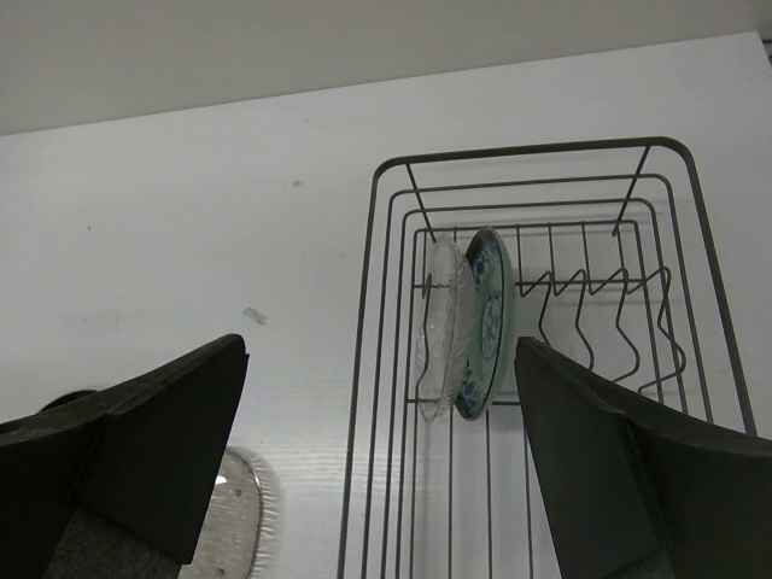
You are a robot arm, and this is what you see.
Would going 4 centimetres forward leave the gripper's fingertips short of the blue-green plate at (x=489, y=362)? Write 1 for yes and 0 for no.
1
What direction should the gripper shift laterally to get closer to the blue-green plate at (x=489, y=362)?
right
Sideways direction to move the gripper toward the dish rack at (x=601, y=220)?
right
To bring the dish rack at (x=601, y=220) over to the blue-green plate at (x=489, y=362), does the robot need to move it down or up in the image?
down
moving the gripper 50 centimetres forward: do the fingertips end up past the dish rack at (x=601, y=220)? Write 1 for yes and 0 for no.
1
